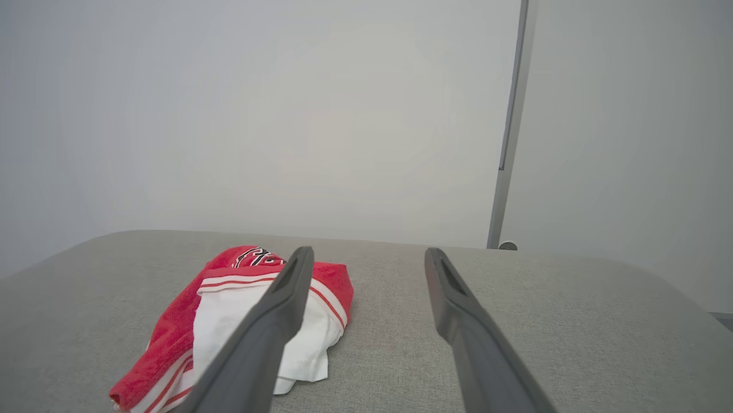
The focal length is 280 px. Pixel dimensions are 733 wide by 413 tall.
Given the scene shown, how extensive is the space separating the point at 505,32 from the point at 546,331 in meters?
0.52

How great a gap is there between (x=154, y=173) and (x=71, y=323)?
1.623 feet

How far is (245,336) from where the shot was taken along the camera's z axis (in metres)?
0.07

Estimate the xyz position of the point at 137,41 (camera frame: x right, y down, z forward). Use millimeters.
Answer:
(-512, -369, 614)

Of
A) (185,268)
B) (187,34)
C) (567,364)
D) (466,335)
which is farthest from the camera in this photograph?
(187,34)

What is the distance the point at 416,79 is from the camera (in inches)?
22.52

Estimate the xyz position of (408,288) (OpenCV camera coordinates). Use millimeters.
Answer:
(55, 106, 358)

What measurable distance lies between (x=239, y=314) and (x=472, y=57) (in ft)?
1.90

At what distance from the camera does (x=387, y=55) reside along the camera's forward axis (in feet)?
1.85

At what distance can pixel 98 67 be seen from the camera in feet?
2.12

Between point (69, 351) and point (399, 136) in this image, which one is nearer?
point (69, 351)

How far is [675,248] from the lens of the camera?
24.73 inches

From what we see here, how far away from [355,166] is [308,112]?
158 mm

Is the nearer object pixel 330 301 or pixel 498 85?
pixel 330 301

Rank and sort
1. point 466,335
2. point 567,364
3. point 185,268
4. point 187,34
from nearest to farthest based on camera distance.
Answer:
point 466,335 → point 567,364 → point 185,268 → point 187,34

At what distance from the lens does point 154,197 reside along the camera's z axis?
75.0cm

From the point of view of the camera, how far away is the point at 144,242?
544 millimetres

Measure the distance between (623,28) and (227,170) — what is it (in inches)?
34.37

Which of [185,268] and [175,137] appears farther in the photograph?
[175,137]

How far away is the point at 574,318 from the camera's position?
0.31 meters

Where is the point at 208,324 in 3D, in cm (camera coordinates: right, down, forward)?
(-12.5, 9.6, 22.3)

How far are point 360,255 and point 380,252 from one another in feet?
0.12

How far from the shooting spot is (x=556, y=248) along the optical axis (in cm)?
66.4
